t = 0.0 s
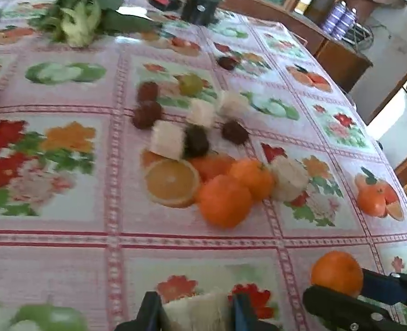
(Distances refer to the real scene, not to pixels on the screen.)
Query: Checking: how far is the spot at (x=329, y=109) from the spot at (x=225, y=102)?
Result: 22.1 centimeters
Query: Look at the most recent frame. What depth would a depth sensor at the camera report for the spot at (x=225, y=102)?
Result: 26.4 centimeters
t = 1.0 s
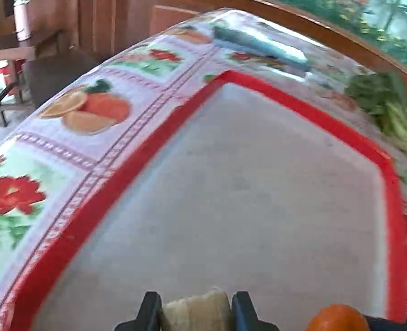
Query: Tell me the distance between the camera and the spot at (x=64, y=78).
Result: 81.0 centimeters
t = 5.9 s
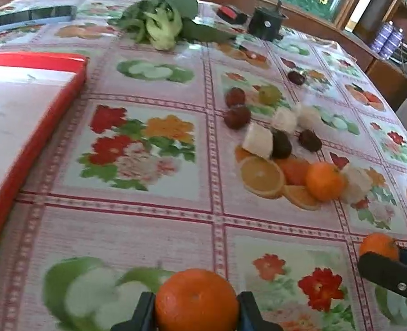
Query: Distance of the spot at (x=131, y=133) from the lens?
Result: 22.2 centimeters
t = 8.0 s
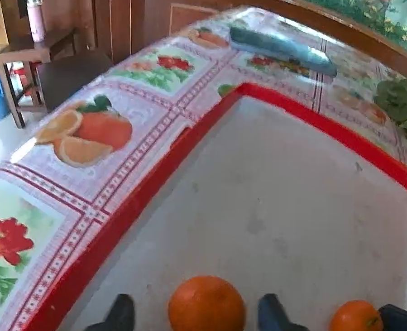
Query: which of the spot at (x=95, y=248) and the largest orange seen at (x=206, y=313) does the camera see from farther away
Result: The spot at (x=95, y=248)
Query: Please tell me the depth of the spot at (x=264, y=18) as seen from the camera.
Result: 50.9 centimeters
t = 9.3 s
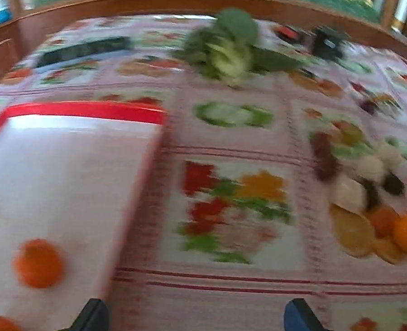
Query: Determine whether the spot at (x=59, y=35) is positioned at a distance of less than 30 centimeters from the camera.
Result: No
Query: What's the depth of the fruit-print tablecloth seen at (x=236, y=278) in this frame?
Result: 16.9 centimeters
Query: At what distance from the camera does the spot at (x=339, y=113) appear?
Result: 32.5 centimeters
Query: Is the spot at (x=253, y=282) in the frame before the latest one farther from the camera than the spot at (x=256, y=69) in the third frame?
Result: No
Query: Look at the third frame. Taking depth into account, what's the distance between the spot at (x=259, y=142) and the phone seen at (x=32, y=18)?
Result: 42.0 centimeters
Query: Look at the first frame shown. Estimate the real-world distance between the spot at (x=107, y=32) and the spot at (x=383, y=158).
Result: 43.2 centimeters
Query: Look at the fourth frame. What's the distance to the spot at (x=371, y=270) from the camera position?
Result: 16.0 centimeters
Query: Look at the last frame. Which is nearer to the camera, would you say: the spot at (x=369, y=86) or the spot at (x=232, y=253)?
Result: The spot at (x=232, y=253)
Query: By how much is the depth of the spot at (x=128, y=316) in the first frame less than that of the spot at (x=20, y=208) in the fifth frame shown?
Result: 6.8 centimeters
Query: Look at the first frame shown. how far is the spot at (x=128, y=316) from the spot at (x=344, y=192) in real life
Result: 24.8 centimeters
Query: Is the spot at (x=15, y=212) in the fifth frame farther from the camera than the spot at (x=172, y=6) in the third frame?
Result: No
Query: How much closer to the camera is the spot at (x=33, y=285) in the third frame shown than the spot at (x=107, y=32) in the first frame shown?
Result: 21.9 centimeters
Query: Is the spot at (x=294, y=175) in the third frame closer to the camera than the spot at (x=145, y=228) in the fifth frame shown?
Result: No
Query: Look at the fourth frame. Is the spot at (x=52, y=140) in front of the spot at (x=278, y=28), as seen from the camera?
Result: Yes
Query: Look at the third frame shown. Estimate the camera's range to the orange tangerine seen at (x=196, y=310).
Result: 9.2 centimeters
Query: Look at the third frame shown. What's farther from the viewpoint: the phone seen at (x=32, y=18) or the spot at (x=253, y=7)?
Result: The spot at (x=253, y=7)
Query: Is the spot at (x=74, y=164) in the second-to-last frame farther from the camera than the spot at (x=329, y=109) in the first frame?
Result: No
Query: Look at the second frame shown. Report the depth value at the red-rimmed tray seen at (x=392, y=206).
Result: 21.1 centimeters
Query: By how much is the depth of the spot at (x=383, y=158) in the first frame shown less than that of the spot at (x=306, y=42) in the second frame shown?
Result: 19.0 centimeters
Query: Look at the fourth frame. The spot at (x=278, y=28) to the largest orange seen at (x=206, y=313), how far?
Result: 51.7 centimeters
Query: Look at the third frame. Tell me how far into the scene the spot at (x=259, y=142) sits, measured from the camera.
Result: 23.0 centimeters
